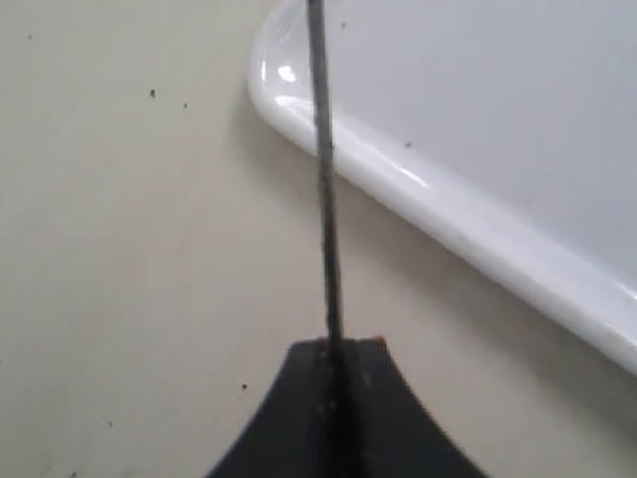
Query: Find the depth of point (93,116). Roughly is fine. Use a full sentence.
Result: The range from the camera to point (93,116) is 29 centimeters.
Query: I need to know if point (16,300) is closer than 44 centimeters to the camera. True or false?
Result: true
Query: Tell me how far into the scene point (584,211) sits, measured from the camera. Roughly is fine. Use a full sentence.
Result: Measured from the camera, point (584,211) is 19 centimeters away.
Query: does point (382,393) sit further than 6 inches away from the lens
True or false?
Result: false
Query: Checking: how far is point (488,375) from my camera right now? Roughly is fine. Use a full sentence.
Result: The depth of point (488,375) is 19 centimeters.
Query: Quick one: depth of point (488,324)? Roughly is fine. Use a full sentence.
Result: Along the camera's viewing axis, point (488,324) is 19 centimeters out.
